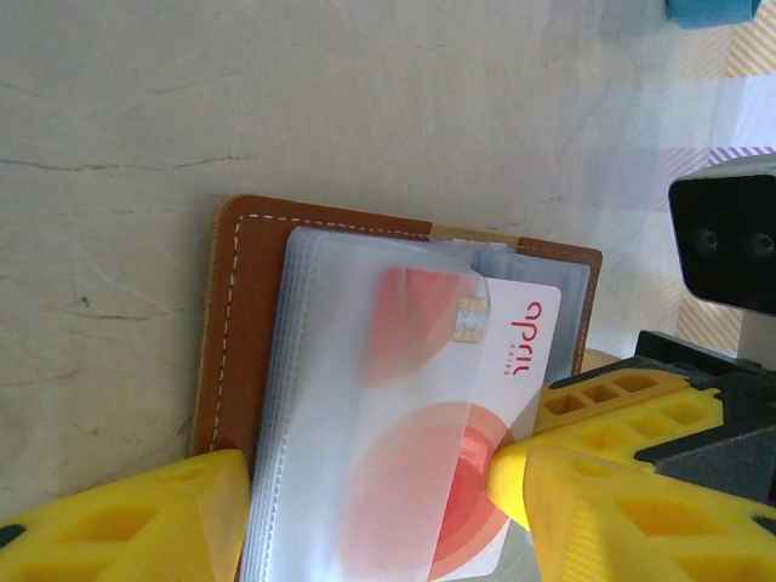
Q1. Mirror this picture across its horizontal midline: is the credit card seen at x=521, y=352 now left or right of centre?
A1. Right.

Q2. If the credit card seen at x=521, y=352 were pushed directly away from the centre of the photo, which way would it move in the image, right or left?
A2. Right.

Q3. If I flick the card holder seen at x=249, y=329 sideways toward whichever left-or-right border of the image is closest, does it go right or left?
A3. Left.

